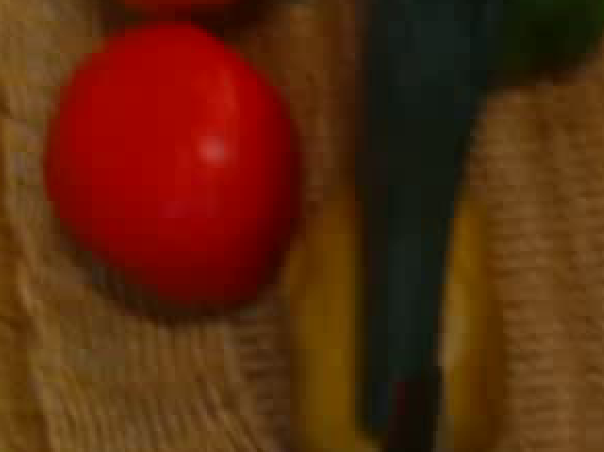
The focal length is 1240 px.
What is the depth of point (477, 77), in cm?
30.0
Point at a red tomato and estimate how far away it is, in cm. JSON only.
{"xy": [173, 155], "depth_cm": 33.0}
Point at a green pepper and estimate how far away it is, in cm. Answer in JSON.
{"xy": [557, 15], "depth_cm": 34.3}
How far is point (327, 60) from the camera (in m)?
0.396
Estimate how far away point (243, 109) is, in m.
0.340
